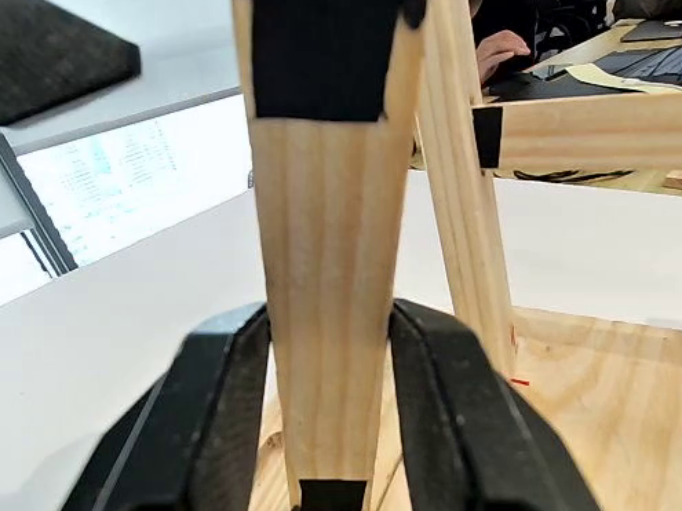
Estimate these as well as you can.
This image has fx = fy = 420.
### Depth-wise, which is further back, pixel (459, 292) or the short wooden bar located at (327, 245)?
Looks like pixel (459, 292).

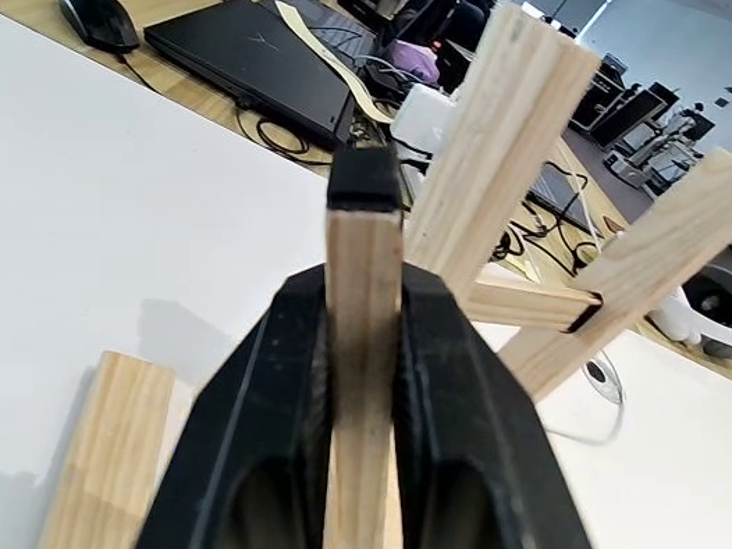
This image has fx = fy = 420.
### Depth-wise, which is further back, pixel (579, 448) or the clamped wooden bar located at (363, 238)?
Looks like pixel (579, 448).

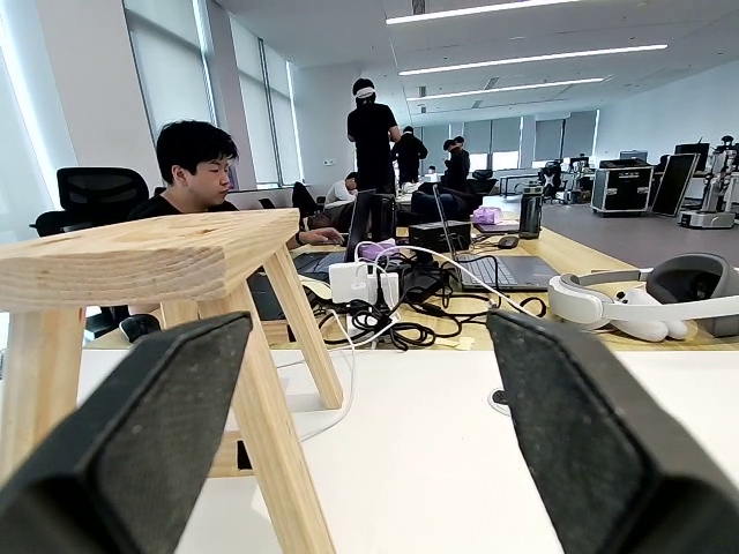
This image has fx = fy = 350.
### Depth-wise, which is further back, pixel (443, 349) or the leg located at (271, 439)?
Looks like pixel (443, 349).

